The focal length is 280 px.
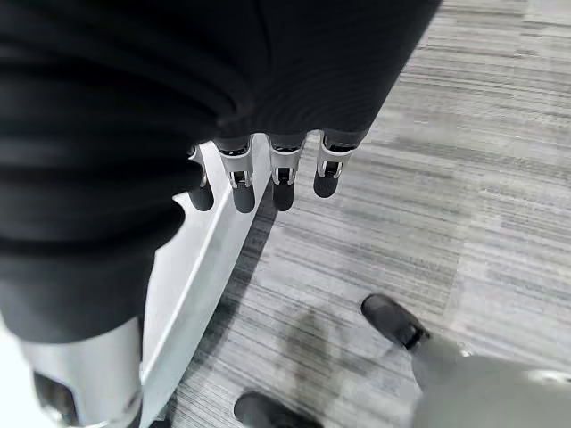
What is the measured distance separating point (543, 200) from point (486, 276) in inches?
7.47

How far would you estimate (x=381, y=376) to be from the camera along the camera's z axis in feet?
1.867

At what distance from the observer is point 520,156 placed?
1.912 feet

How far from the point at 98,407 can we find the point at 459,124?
77.1 cm

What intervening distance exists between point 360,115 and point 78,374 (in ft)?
0.387

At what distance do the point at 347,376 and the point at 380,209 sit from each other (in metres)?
0.365

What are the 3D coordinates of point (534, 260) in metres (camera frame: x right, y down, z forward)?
(0.503, 0.063, 0.538)

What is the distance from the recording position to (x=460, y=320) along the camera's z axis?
0.554m

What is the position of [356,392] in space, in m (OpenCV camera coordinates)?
(0.171, 0.334, 0.572)

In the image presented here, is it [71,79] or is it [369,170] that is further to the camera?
[369,170]

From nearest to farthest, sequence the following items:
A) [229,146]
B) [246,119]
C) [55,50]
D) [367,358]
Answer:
[55,50], [246,119], [229,146], [367,358]

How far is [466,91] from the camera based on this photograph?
63.9cm

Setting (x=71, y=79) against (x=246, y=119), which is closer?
(x=71, y=79)

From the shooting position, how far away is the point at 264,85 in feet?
0.198

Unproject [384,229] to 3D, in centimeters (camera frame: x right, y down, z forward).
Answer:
(24.9, 0.4, 62.2)

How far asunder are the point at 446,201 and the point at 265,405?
0.582 metres

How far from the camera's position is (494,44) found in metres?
0.642

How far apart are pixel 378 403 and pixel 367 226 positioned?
0.360 metres

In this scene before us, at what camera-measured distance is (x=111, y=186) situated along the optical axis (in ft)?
0.158

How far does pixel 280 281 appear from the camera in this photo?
66.3 centimetres

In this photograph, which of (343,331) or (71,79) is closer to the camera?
(71,79)

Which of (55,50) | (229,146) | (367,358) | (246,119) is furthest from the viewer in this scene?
(367,358)

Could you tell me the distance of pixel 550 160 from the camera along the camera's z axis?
1.856ft
